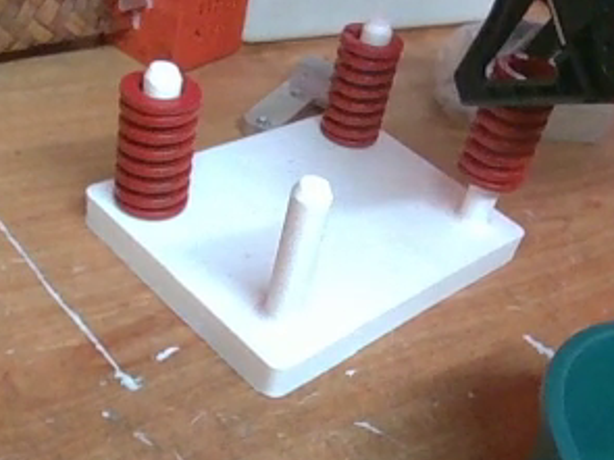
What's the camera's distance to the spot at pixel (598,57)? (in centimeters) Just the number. 25.5
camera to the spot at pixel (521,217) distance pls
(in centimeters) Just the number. 41.3
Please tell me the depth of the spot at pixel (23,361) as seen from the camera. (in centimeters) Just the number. 27.5
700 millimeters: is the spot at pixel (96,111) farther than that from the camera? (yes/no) no
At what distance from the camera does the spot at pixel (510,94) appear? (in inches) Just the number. 12.1
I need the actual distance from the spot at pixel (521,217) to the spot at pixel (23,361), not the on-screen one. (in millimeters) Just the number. 252
